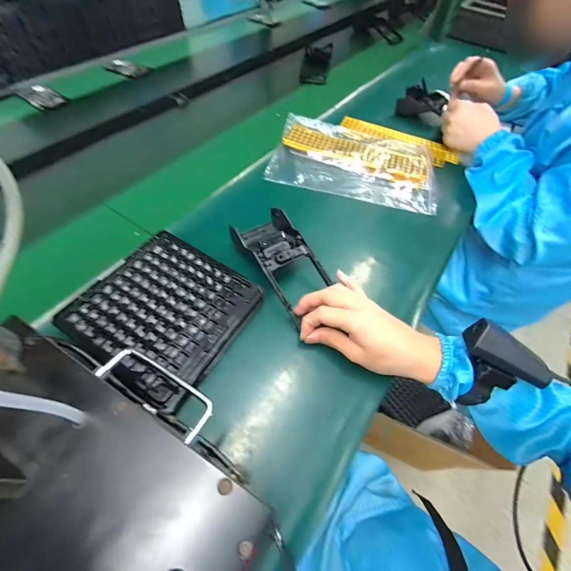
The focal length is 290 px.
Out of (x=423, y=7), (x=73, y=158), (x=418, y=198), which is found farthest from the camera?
(x=423, y=7)

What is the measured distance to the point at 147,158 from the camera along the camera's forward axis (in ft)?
2.17

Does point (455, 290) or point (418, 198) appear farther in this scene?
point (455, 290)

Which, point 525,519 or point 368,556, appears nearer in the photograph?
point 368,556

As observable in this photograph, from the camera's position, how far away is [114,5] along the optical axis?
2.635ft

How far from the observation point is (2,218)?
1.570 feet

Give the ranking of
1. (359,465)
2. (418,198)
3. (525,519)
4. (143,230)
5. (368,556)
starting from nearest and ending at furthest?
(368,556)
(359,465)
(418,198)
(143,230)
(525,519)

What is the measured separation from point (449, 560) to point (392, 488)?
13.6 cm

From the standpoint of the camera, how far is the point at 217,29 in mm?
1029

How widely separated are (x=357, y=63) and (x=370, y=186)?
1.772ft

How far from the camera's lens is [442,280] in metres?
0.71

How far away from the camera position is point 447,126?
0.56m

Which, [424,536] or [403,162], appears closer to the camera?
[424,536]

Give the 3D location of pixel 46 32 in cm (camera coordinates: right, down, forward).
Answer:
(-59.1, -62.5, 72.2)

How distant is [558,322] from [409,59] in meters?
1.20

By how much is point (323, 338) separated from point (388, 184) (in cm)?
33.1

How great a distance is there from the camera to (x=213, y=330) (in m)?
0.31

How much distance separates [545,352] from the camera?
1.30 metres

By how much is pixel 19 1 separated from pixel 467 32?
119.6cm

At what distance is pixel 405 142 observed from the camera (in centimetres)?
58.6

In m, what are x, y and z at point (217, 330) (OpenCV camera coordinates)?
(-0.073, 0.048, 0.311)

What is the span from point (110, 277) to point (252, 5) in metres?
1.34

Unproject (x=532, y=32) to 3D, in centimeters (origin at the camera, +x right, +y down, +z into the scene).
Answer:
(38.2, -39.1, 45.0)
